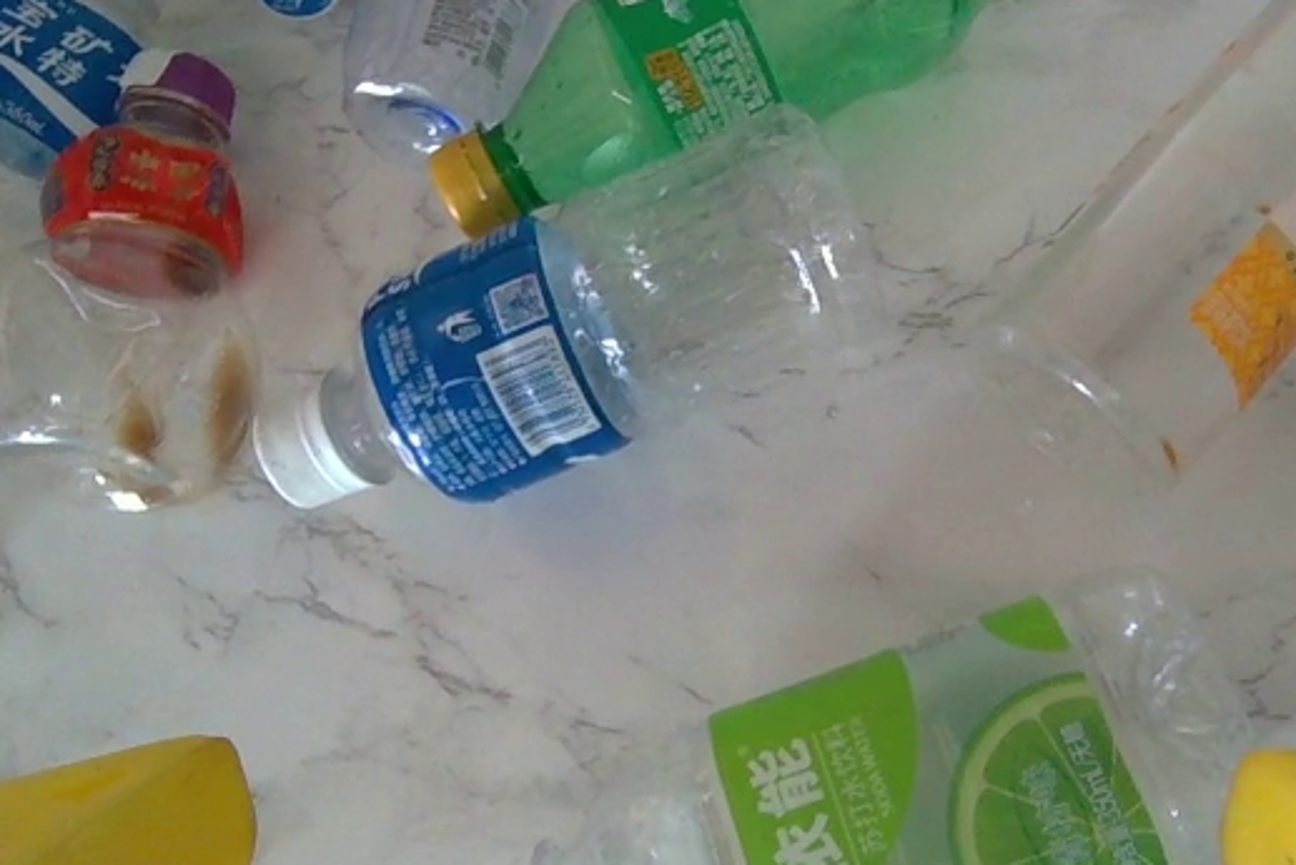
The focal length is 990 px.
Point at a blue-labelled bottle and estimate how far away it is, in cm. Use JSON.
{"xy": [713, 274], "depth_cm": 22.7}
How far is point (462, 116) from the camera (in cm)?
28.7
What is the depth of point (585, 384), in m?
0.228
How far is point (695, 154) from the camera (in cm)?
23.8
